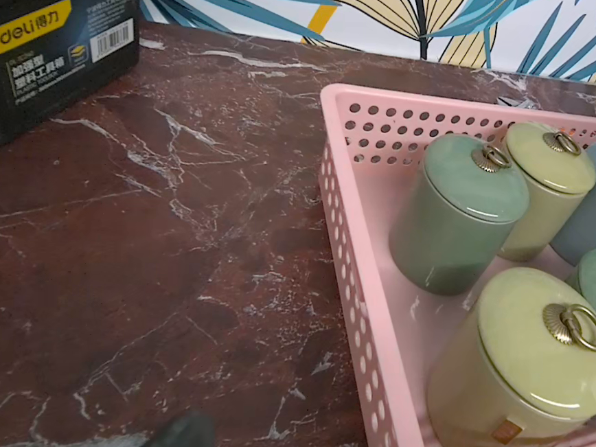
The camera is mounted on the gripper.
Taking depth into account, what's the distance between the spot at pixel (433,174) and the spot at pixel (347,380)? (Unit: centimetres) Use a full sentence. As the crow flies, the spot at pixel (433,174) to the spot at pixel (347,380) is 13.0 cm.
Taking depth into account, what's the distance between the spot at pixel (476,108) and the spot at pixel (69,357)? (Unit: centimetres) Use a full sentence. As the crow flies, the spot at pixel (476,108) to the spot at pixel (69,357) is 30.6 cm.
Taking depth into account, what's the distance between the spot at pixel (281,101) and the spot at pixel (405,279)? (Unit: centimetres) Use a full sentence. As the crow flies, the spot at pixel (281,101) to the spot at pixel (405,279) is 20.5 cm.
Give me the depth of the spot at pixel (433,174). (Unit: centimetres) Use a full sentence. From the viewpoint of this photo, the spot at pixel (433,174) is 29.0 cm away.
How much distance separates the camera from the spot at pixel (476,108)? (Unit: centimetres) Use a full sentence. From the lens, the spot at pixel (476,108) is about 35.7 cm away.
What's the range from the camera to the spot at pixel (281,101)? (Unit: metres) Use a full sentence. Looking through the camera, the spot at pixel (281,101) is about 0.449 m away.
